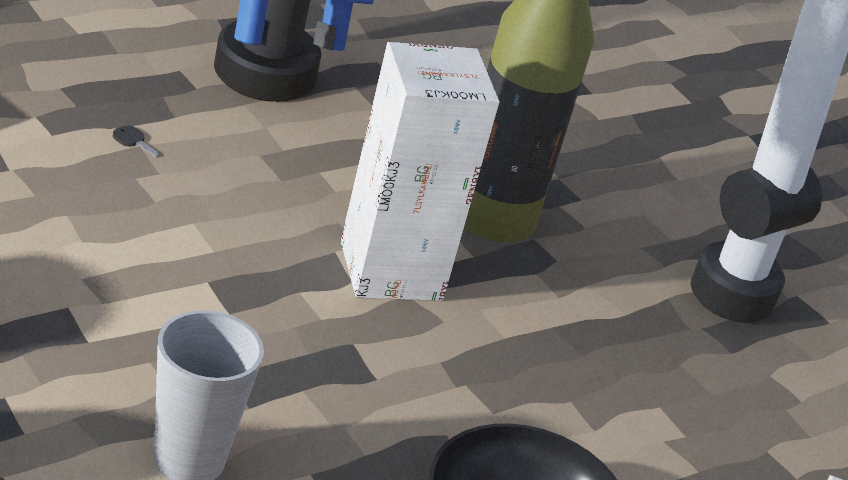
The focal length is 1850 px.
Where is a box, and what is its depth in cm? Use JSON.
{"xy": [417, 170], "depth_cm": 137.5}
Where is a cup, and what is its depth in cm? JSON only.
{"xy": [201, 402], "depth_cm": 118.8}
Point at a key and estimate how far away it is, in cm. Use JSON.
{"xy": [132, 138], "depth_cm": 154.2}
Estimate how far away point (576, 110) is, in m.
1.74
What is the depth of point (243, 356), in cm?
123.2
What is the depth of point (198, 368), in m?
1.25
